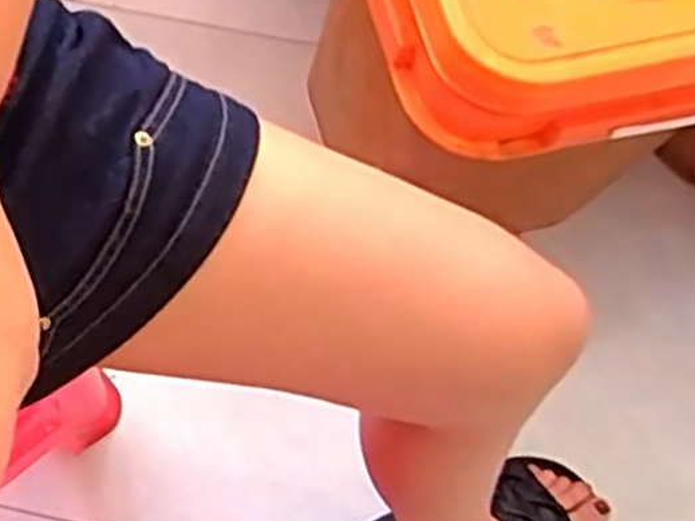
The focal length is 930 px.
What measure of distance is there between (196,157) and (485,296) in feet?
0.54

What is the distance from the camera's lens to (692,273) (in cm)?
113.8

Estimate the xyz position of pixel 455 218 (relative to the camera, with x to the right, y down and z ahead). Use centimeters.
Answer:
(5.0, -1.9, 51.5)

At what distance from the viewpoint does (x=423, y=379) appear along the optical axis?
0.52m

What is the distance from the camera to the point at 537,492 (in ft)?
3.02

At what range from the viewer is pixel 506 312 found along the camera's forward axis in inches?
19.75

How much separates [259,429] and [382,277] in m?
0.50

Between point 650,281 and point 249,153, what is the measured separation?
758 mm

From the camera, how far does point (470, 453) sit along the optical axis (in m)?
0.60

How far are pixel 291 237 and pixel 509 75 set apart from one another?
0.31 metres

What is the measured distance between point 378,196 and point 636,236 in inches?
27.36

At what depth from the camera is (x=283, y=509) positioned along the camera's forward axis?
92.7 cm

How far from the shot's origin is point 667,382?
43.33 inches

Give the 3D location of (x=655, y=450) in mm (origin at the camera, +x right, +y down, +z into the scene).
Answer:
(306, 205, 1072)

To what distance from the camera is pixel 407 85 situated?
0.82 metres

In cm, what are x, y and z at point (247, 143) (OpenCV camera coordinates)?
(-5.1, -5.5, 46.1)

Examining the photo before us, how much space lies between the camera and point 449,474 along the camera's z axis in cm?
62.1

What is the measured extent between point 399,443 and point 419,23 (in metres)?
0.32
